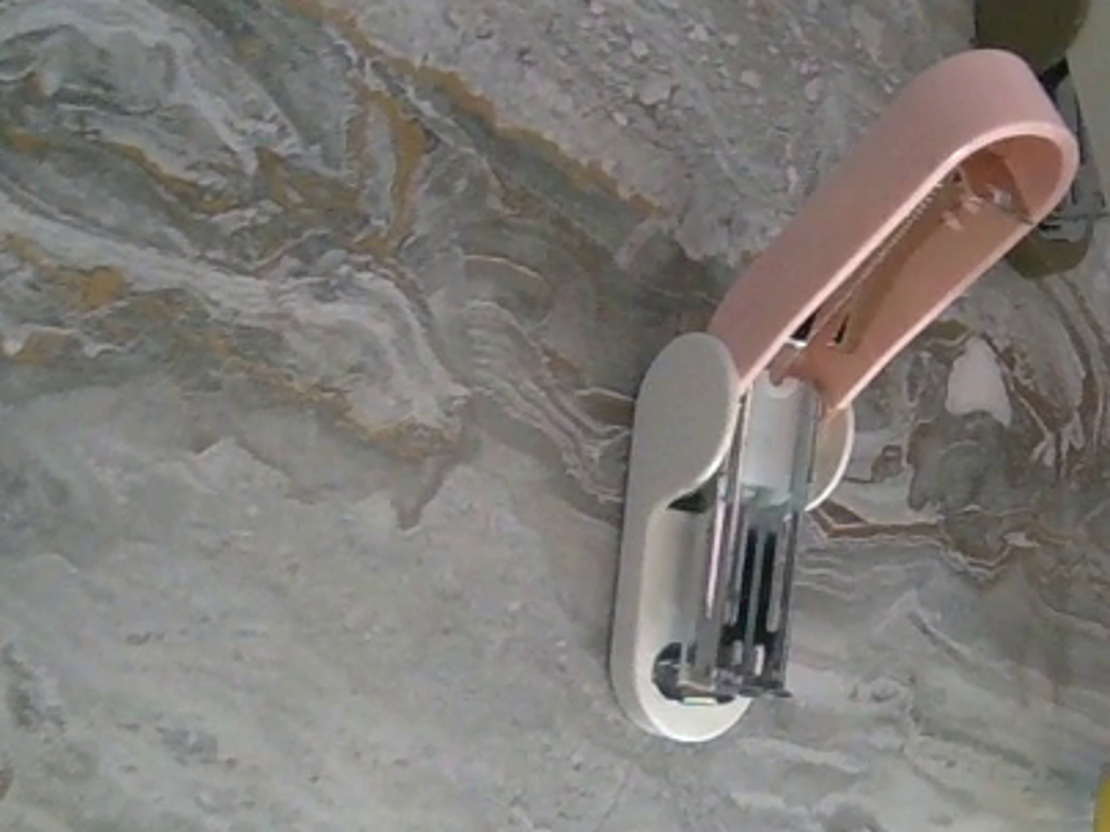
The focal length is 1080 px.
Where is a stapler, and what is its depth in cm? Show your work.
Position in the image: (743, 437)
Opposite edges: (621, 702), (986, 50)
Span in pixels = √((986 − 621)² + (702 − 50)²) = 747 px
Actual span ≈ 11.0 cm
Depth = focal length × actual span ÷ span in pixels = 1080 × 11.0 ÷ 747 = 15.9 cm
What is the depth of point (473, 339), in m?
0.167
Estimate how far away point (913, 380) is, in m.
0.224
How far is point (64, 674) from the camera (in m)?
0.136
